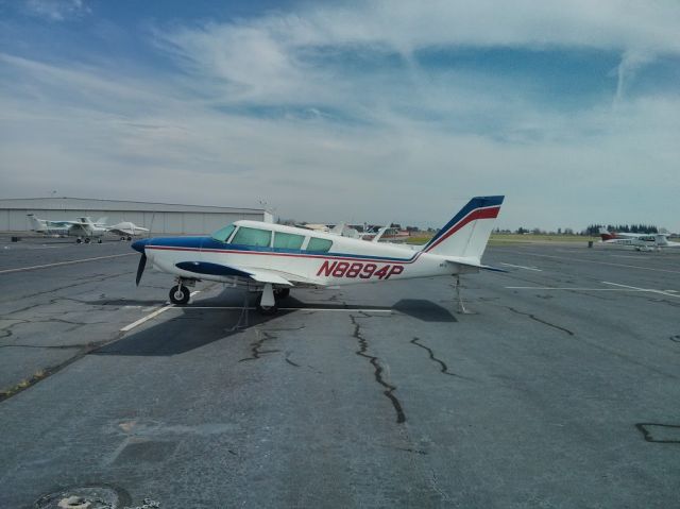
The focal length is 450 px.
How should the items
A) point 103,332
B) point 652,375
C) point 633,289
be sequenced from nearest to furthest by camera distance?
1. point 652,375
2. point 103,332
3. point 633,289

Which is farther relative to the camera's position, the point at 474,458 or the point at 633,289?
the point at 633,289

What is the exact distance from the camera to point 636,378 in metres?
7.40

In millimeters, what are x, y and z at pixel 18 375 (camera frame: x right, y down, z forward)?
(-4848, 1827, 6727)

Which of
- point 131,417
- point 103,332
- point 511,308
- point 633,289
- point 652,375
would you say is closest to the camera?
point 131,417

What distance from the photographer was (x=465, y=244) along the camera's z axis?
13172 millimetres

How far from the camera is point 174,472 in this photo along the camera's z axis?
4.11 m

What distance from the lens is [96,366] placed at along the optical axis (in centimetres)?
731

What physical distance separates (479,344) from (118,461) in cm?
725

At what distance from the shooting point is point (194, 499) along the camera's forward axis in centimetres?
369

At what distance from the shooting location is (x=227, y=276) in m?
11.7

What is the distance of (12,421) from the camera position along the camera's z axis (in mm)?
5133

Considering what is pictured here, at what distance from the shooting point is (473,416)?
562 cm

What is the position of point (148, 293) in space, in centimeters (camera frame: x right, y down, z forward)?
(-659, 135, 1531)

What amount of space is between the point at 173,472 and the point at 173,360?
3.87 m

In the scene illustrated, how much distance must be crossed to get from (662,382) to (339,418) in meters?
5.55

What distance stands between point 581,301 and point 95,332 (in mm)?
15397

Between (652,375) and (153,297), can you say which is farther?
(153,297)

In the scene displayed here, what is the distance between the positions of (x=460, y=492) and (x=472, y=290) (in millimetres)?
15429

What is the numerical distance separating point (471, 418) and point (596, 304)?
1224cm

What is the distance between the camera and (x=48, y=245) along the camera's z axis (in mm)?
44312

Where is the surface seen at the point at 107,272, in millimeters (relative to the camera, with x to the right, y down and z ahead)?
(-11389, 886, 21875)

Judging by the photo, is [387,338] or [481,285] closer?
[387,338]
